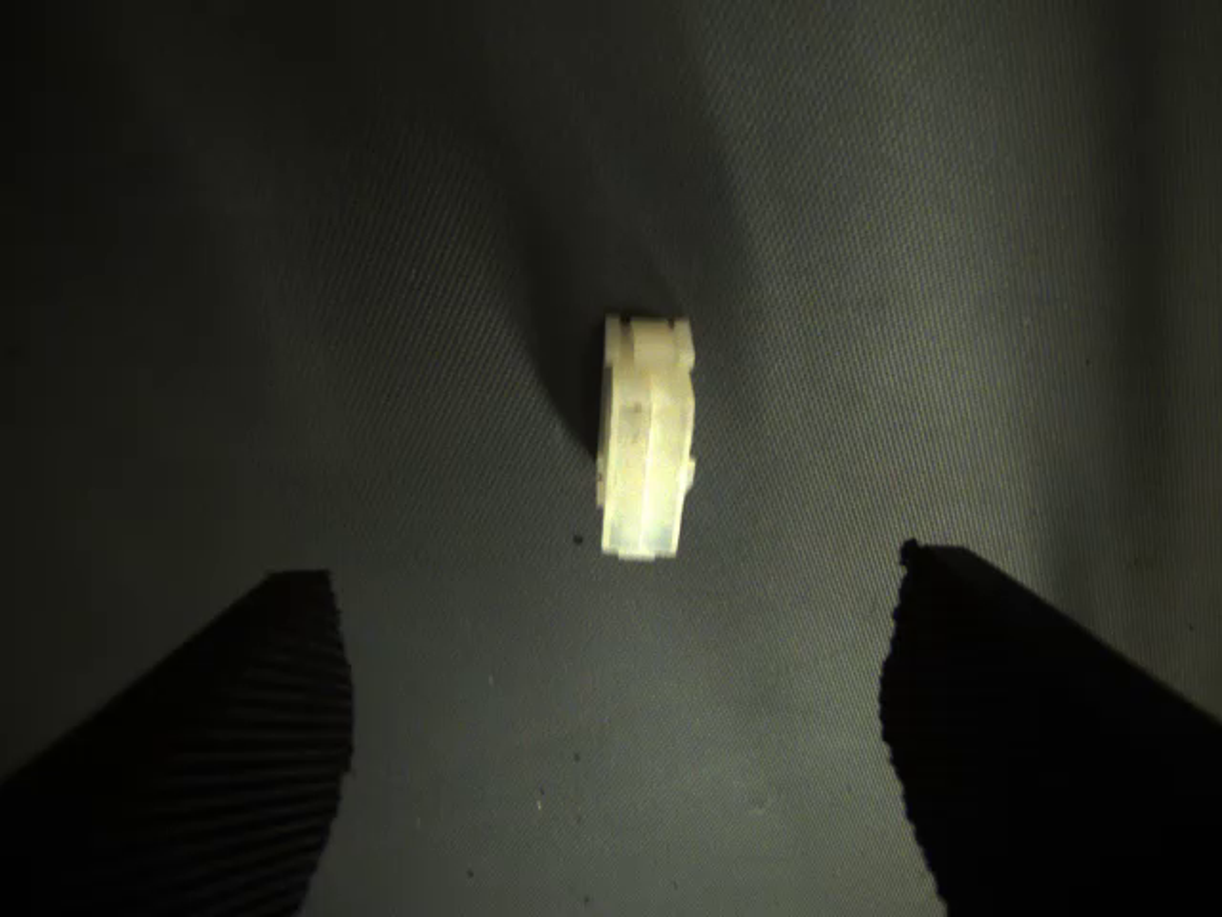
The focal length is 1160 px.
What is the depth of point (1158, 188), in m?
0.146
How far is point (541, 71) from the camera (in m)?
0.138
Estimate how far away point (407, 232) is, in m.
0.149
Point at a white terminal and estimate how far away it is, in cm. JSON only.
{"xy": [646, 467], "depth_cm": 15.3}
